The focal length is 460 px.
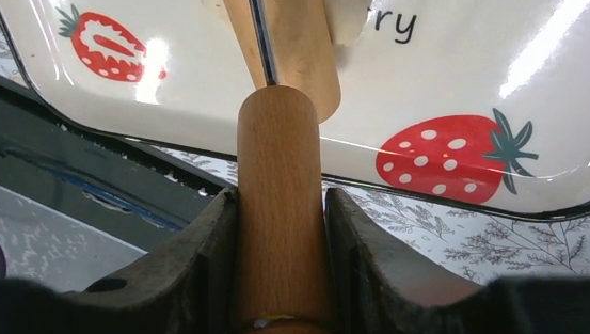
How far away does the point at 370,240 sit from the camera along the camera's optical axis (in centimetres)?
9.9

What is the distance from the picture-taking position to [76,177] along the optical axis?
38.1cm

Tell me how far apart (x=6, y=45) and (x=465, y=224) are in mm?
325

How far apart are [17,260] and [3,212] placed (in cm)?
10.3

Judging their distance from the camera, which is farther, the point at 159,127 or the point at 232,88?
the point at 159,127

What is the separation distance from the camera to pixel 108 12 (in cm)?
24.9

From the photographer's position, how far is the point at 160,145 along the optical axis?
0.302 metres

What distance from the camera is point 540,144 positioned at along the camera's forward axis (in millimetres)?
246

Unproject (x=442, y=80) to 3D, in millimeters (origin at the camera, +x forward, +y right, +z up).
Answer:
(233, 75, 44)

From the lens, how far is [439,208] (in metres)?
0.306

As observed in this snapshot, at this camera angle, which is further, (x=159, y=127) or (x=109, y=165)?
(x=109, y=165)

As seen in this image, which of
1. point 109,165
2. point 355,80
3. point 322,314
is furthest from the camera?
point 109,165

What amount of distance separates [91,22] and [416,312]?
261mm

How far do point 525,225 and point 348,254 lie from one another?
234mm

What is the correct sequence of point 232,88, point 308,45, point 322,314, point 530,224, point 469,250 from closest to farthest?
1. point 322,314
2. point 308,45
3. point 232,88
4. point 530,224
5. point 469,250

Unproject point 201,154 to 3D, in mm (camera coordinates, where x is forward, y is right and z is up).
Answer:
(305, -62, 9)

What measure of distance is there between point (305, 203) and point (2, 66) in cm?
27.9

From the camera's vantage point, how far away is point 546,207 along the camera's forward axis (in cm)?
26.7

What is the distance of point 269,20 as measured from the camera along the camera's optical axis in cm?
18.2

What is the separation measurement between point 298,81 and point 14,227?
0.408 metres

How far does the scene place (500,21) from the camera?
20.4cm

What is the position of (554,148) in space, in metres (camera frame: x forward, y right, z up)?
(0.246, 0.138, 0.010)

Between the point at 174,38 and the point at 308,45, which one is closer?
the point at 308,45
